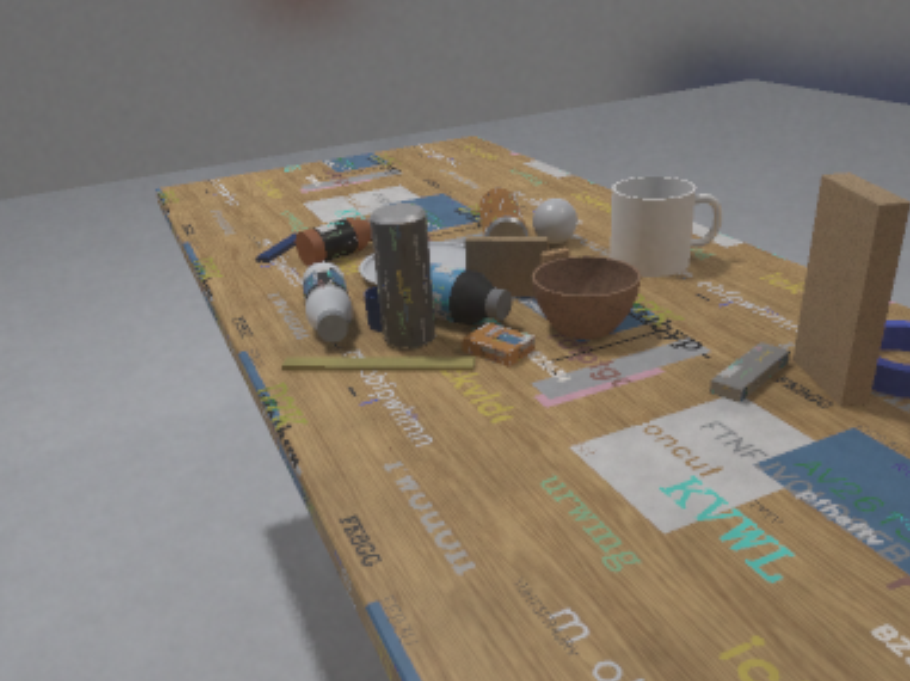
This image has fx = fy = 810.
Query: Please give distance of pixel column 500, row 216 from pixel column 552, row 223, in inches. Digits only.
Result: 3
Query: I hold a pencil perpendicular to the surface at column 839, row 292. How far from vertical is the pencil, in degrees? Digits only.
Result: 90
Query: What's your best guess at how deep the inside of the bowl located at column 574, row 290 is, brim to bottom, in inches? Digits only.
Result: 2
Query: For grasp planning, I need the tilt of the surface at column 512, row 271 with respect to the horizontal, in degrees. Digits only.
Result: 90
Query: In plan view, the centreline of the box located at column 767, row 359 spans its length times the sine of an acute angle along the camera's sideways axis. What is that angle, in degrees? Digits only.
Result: 46
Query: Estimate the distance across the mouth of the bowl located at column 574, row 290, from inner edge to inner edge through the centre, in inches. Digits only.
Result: 4
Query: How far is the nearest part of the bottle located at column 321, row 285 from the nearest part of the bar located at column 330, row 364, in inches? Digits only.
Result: 1
